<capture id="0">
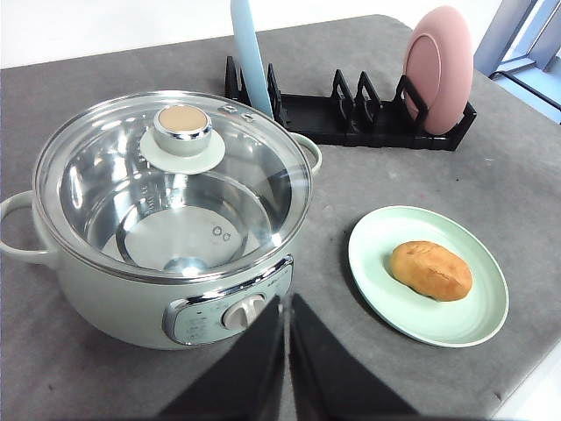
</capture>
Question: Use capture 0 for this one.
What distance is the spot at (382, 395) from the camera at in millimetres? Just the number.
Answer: 77

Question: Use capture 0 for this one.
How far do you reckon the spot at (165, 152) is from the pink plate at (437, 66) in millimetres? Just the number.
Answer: 460

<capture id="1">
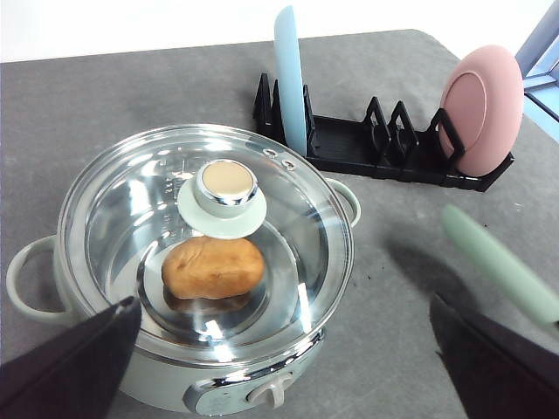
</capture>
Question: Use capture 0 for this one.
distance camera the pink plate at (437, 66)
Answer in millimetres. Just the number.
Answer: 606

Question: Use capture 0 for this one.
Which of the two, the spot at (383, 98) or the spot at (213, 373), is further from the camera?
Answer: spot at (383, 98)

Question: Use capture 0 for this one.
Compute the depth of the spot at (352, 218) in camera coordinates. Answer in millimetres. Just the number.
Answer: 565

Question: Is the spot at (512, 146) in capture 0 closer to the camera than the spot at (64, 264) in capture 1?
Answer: No

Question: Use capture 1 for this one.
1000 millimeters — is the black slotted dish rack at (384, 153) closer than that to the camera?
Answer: Yes

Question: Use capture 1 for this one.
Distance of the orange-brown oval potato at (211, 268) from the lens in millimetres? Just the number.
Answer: 359

